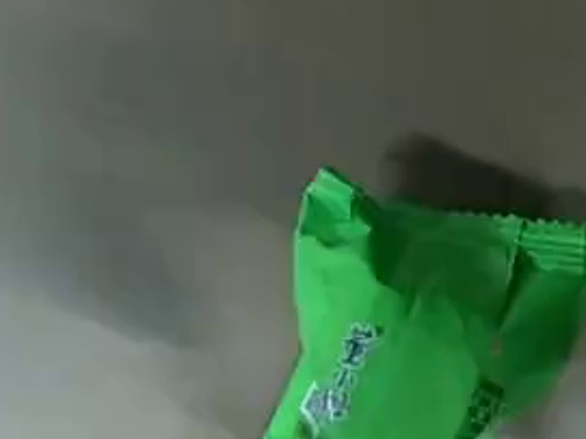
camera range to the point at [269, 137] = 0.19 meters
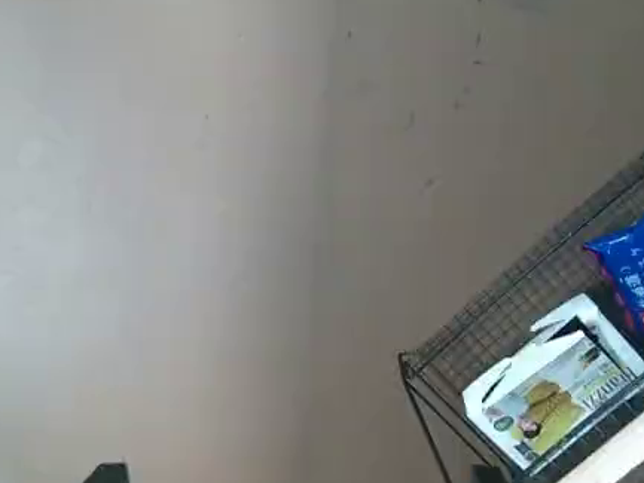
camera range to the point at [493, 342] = 0.58 meters
